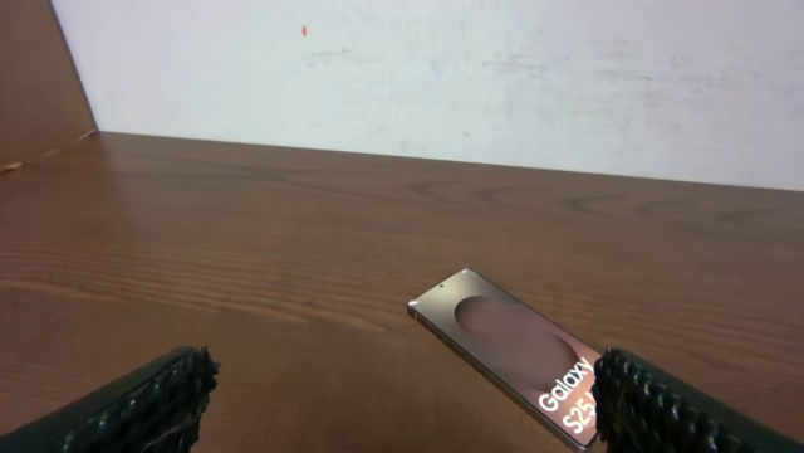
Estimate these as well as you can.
- the phone seen at (532, 357) observed depth: 0.295 m
- the phone seen at (532, 357) L-R distance from jaws: Right by 0.092 m
